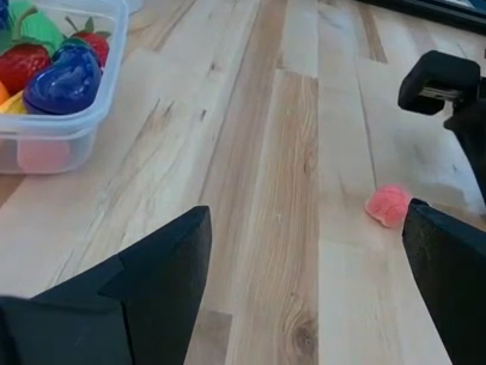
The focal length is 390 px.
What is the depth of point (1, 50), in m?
0.216
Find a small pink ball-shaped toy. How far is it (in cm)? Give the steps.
Pixel: (387, 207)
Opposite edges: (378, 220), (402, 188)
Apparent span = √((402 − 378)² + (220 − 188)²) = 40 px
True span ≈ 2.7 cm
Depth = focal length × true span ÷ apparent span = 390 × 2.7 ÷ 40 = 26.3 cm
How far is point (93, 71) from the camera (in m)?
0.225
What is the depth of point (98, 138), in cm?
26.1
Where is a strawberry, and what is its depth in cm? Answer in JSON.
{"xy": [102, 46], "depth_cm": 26.2}
